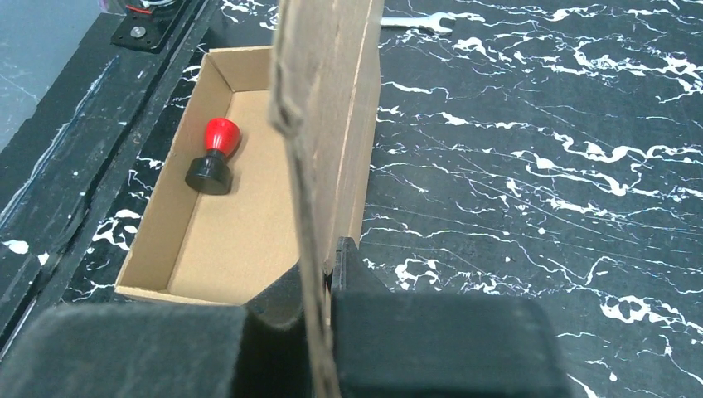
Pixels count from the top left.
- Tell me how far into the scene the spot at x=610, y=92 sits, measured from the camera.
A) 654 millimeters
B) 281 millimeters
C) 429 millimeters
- C
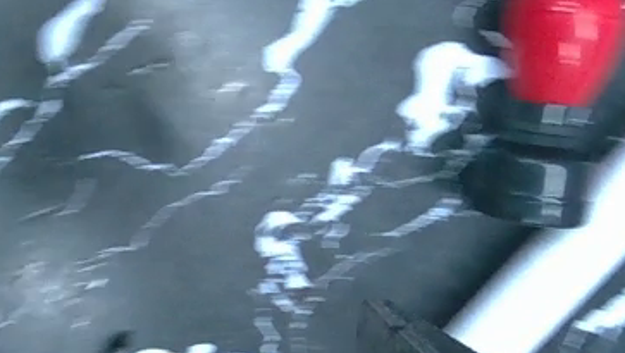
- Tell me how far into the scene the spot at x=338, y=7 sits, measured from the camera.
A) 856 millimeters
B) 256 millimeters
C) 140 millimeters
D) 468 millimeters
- B
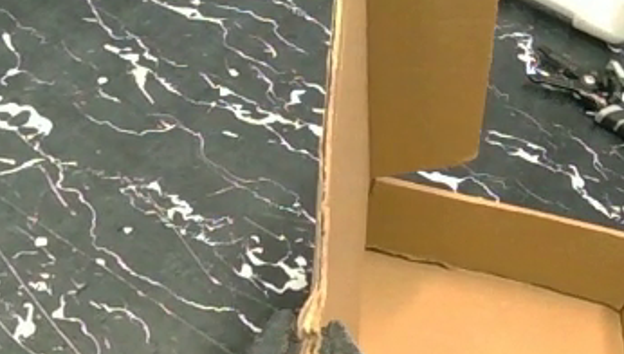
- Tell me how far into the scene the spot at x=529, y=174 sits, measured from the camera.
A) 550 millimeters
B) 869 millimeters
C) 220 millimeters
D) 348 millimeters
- A
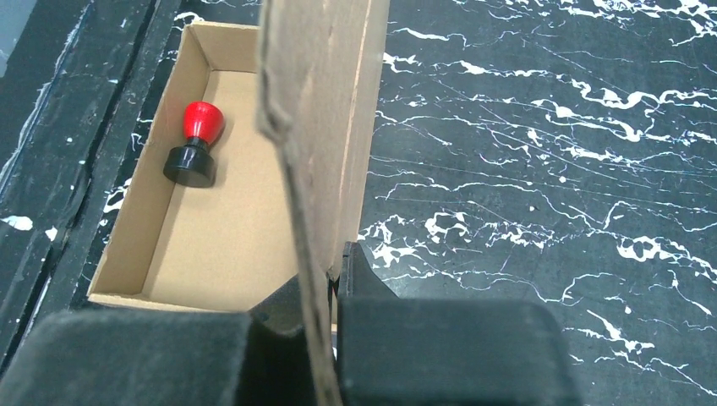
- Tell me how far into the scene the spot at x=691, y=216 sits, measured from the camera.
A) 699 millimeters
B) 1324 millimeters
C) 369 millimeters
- C
